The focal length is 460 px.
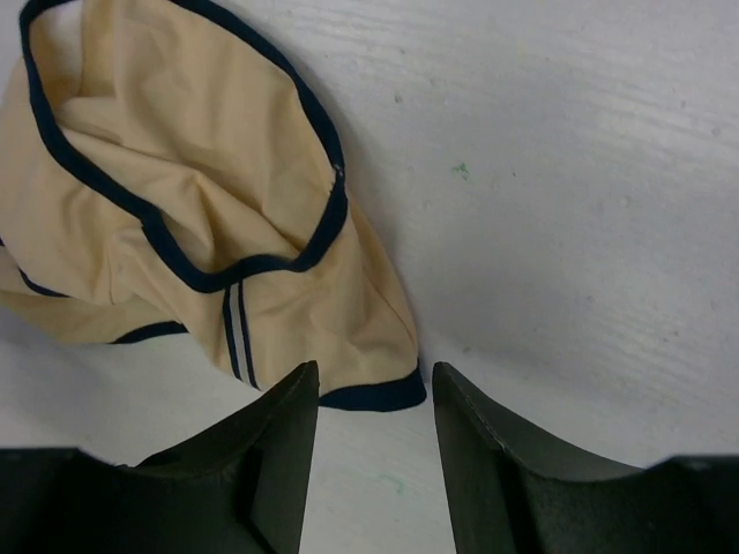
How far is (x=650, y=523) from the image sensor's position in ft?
0.12

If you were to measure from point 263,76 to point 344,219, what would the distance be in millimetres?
62

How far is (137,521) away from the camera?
1.88 inches

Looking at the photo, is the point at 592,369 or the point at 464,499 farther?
the point at 592,369

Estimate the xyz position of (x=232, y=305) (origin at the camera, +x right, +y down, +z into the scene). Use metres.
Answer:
(-0.059, 0.008, 0.182)

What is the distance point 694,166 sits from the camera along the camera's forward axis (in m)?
0.14

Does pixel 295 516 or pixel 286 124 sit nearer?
pixel 295 516

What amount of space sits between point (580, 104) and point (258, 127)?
4.53 inches

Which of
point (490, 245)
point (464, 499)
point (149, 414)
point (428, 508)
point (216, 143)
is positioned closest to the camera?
point (464, 499)

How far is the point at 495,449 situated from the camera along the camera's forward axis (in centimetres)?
7.7

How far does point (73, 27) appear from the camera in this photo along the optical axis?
18.4cm

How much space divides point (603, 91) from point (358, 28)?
0.08 meters

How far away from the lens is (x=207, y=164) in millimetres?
182

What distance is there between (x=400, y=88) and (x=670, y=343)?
0.421ft

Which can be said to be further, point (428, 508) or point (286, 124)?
point (428, 508)

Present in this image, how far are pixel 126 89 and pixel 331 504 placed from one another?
8.34 inches

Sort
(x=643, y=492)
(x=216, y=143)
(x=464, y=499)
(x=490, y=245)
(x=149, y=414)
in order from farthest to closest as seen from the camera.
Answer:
(x=149, y=414)
(x=216, y=143)
(x=490, y=245)
(x=464, y=499)
(x=643, y=492)

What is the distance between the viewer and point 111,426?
268 mm

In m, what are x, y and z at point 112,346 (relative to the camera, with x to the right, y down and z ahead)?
(-0.145, 0.034, 0.245)

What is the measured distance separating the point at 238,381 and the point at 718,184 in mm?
209

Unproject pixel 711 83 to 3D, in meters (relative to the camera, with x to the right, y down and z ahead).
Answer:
(0.096, -0.058, 0.129)

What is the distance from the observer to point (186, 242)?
0.17 metres

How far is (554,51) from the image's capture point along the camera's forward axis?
5.43 inches
